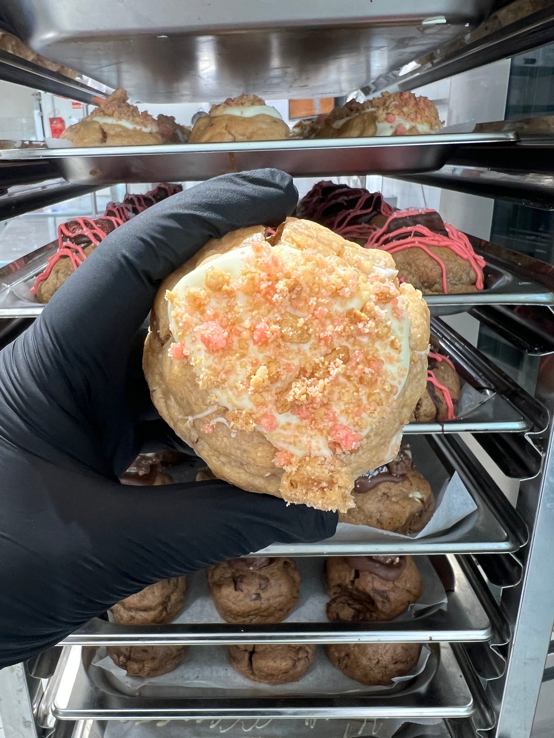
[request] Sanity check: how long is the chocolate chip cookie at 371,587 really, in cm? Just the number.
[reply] 10.1
